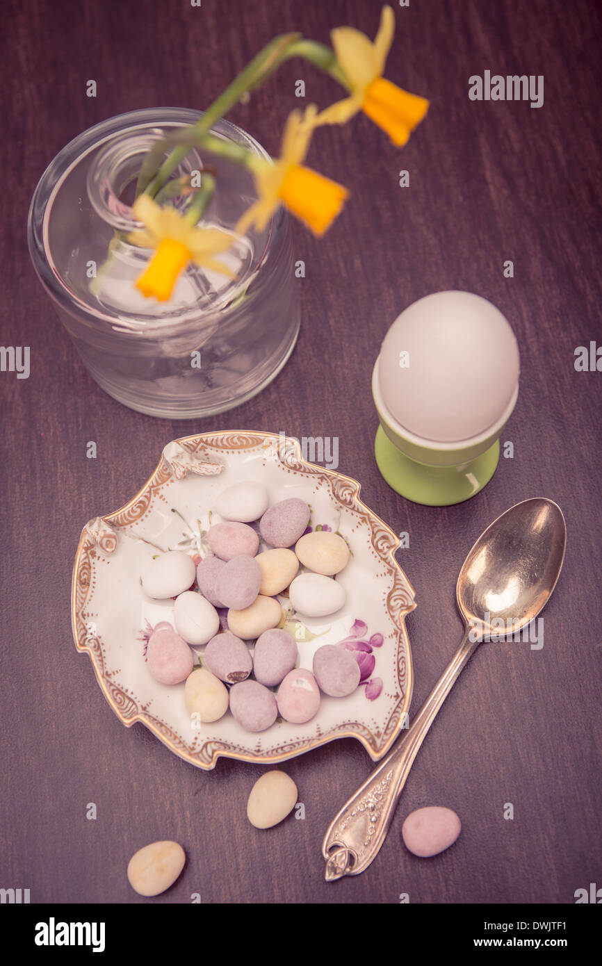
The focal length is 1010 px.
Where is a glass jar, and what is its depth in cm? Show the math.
Pixel: (202, 301)
Edge pixels: (74, 139), (242, 400)
Apparent size = sqrt((242 - 74)^2 + (400 - 139)^2) = 310 px
Physical size ≈ 10.0 cm
Depth = focal length * physical size / apparent size = 1010 * 10.0 / 310 = 32.6 cm
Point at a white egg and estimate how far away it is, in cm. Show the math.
Pixel: (448, 367)
Edge pixels: (429, 438), (468, 292)
Apparent size = sqrt((468 - 429)^2 + (438 - 292)^2) = 151 px
Physical size ≈ 4.3 cm
Depth = focal length * physical size / apparent size = 1010 * 4.3 / 151 = 28.8 cm
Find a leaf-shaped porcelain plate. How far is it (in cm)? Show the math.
Pixel: (185, 530)
Edge pixels: (86, 525), (411, 678)
Apparent size = sqrt((411 - 86)^2 + (678 - 525)^2) = 359 px
Physical size ≈ 11.5 cm
Depth = focal length * physical size / apparent size = 1010 * 11.5 / 359 = 32.4 cm
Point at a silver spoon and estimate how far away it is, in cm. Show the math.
Pixel: (481, 598)
Edge pixels: (327, 879), (551, 502)
Apparent size = sqrt((551 - 327)^2 + (879 - 502)^2) = 439 px
Physical size ≈ 14.4 cm
Depth = focal length * physical size / apparent size = 1010 * 14.4 / 439 = 33.1 cm
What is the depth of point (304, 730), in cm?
31.1
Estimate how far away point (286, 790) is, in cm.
31.6
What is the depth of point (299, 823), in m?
0.320
